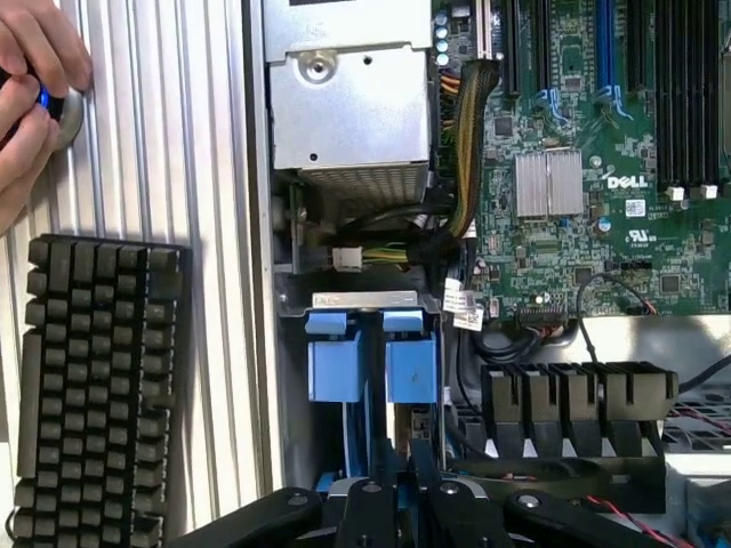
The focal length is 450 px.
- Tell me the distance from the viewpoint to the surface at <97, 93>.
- About 14.1 inches.
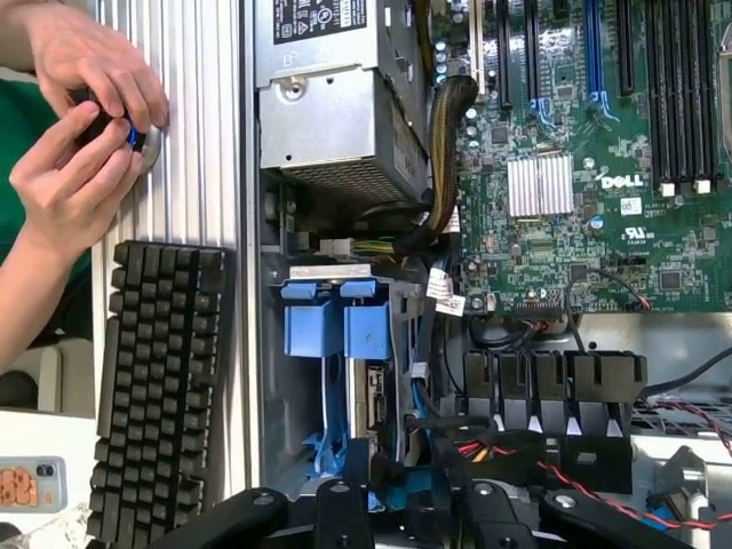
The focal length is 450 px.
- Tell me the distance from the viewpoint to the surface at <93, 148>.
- About 15.4 inches.
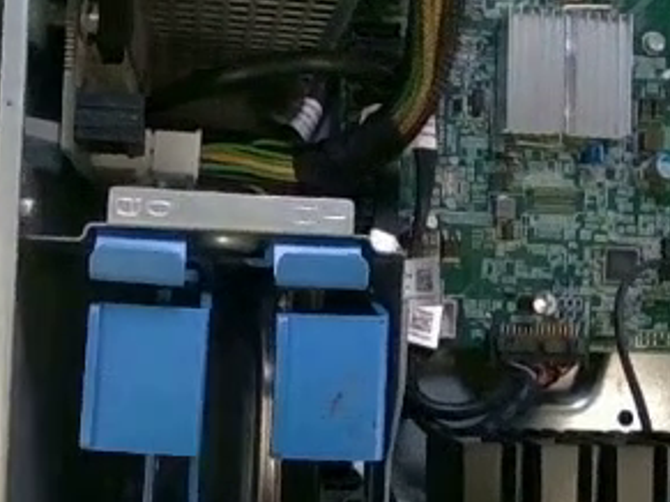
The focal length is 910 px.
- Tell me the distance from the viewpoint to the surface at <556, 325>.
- About 12.1 inches.
